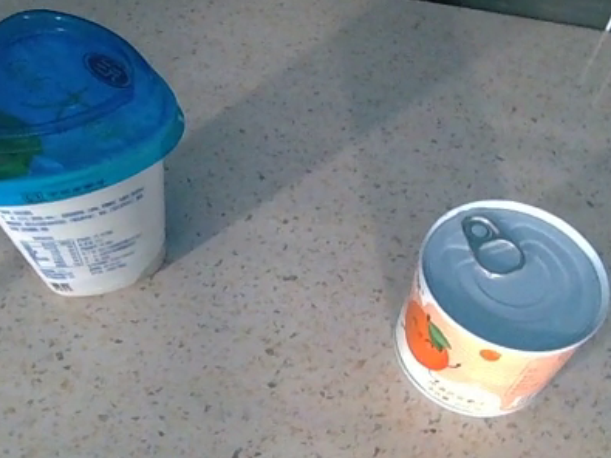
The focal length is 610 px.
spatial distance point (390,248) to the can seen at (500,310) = 9.9 centimeters
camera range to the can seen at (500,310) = 23.6 centimeters
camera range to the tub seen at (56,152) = 21.8 centimeters
